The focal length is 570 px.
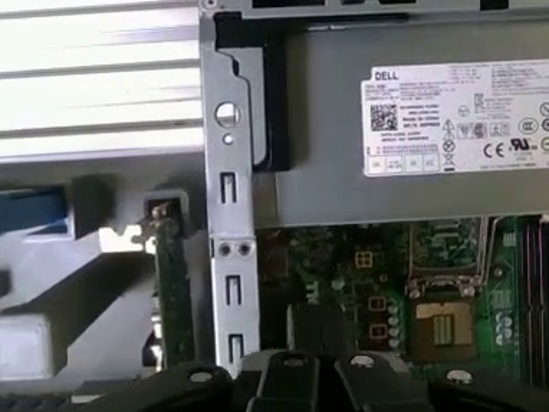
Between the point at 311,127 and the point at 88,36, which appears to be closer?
the point at 311,127

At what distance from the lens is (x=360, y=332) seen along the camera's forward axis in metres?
0.374

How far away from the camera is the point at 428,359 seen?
376 millimetres

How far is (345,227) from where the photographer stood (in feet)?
1.205

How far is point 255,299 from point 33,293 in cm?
22.9

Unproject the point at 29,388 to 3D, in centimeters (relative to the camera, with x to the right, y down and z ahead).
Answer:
(-16.4, 12.2, 38.7)

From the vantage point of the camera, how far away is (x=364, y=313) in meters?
0.373

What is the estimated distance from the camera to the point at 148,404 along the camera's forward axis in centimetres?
10.4

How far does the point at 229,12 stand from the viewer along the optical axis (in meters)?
0.205

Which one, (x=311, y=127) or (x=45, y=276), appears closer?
(x=311, y=127)

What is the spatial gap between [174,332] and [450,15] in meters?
0.217

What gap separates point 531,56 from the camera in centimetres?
21.7

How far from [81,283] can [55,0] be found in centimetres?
19.1

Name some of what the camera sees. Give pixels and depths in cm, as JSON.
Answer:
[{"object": "ram", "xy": [170, 282], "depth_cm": 31.4}, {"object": "fixture", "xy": [89, 306], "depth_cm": 30.7}]

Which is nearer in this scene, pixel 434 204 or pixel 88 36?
pixel 434 204

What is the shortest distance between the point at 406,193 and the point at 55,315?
159 millimetres

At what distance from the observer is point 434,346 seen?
0.375 metres

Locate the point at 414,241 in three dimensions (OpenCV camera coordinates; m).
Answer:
(0.089, 0.023, 0.365)
